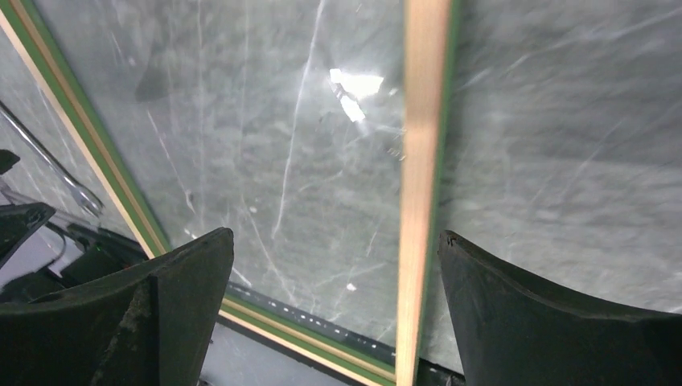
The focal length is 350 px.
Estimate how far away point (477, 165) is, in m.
0.18
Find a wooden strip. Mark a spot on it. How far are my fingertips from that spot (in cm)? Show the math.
Where the fingertips would meet: pixel (333, 235), depth: about 14.9 cm
Wooden strip: pixel (427, 40), depth: about 14.2 cm
Ahead = object depth - fingertip depth = 14.2 - 14.9 = -0.7 cm
Right of the fingertips: about 3.9 cm
Down from the fingertips: about -8.0 cm
Distance = sqrt(ahead^2 + right^2 + down^2) = sqrt((-0.7)^2 + 3.9^2 + (-8.0)^2) = 8.9 cm
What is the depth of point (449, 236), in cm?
13.5
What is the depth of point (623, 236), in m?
0.17
